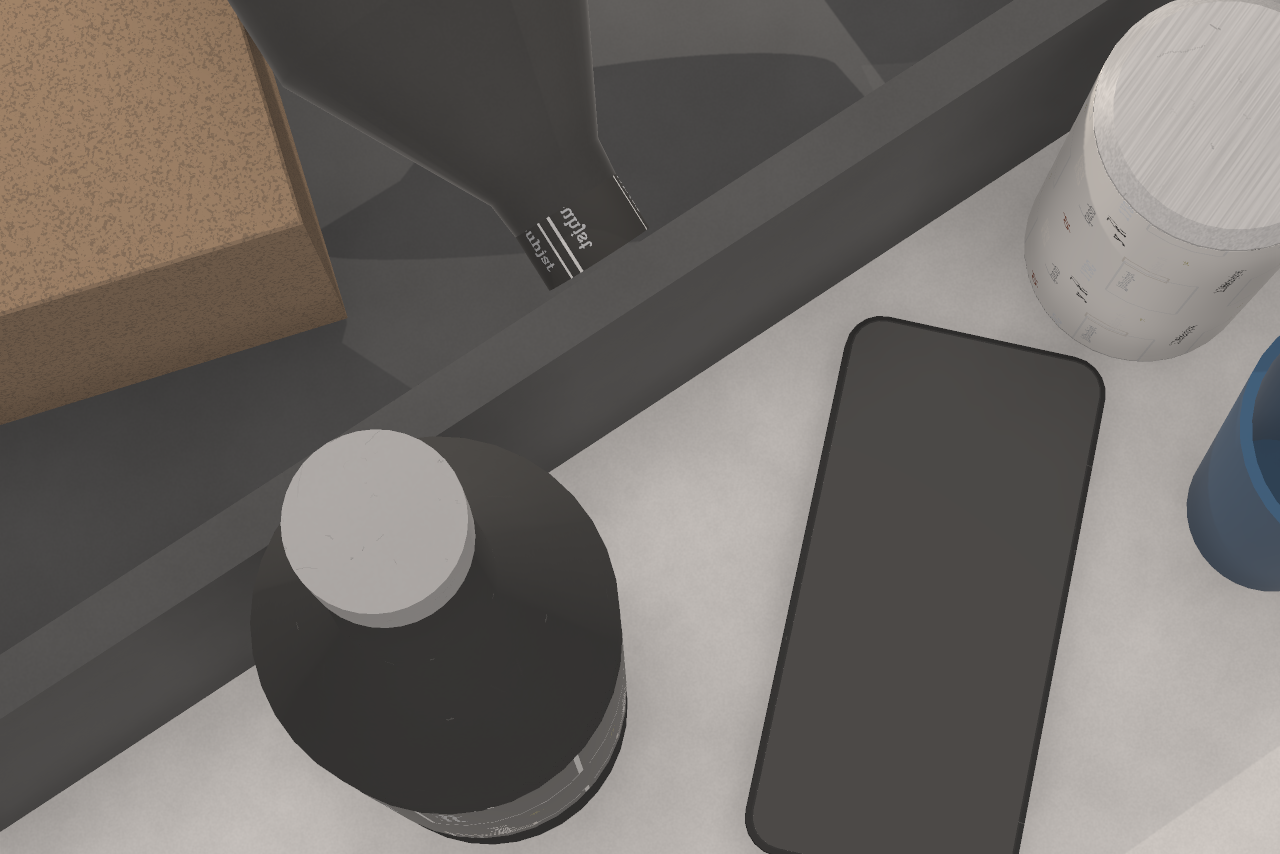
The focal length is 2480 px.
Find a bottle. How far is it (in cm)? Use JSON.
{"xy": [443, 633], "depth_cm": 43.3}
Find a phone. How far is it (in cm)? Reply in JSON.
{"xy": [927, 597], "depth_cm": 68.8}
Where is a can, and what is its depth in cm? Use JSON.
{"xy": [1166, 185], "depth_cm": 59.4}
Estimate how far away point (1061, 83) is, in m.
0.66
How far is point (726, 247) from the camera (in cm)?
59.3
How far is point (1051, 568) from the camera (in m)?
0.69
